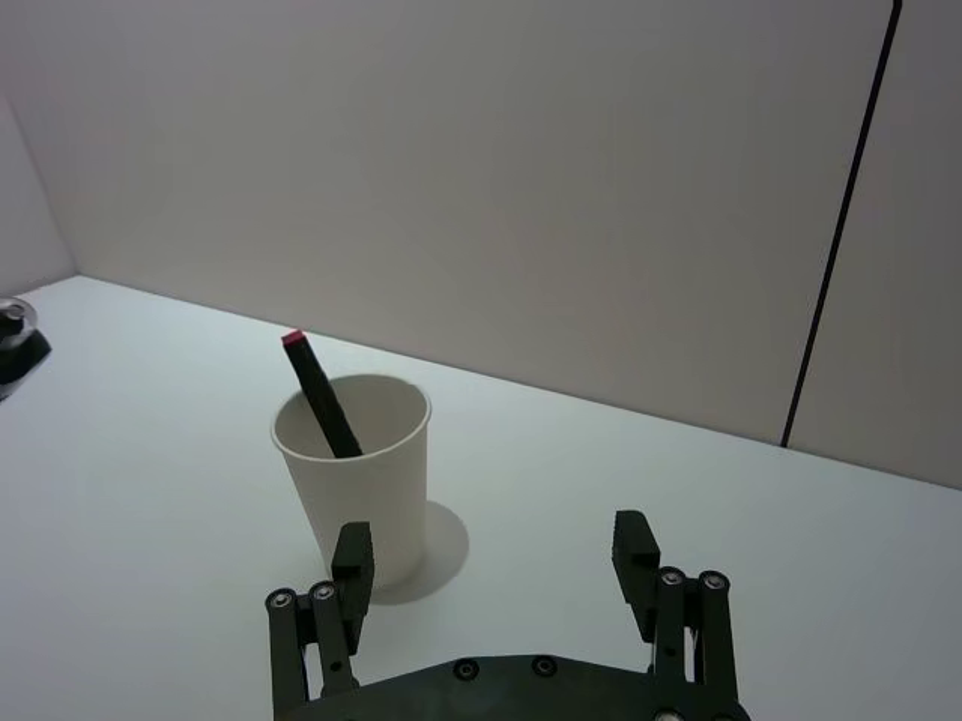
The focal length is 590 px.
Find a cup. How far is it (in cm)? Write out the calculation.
Location: (379, 487)
Edges: (292, 477), (426, 483)
Span in the image = sqrt((426 - 292)^2 + (483 - 477)^2) = 134 px
Physical span: about 7.6 cm
Depth = focal length * physical span / span in the image = 590 * 7.6 / 134 = 33.5 cm
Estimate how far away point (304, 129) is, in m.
0.547
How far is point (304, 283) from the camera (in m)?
0.643
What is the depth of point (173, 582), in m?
0.383
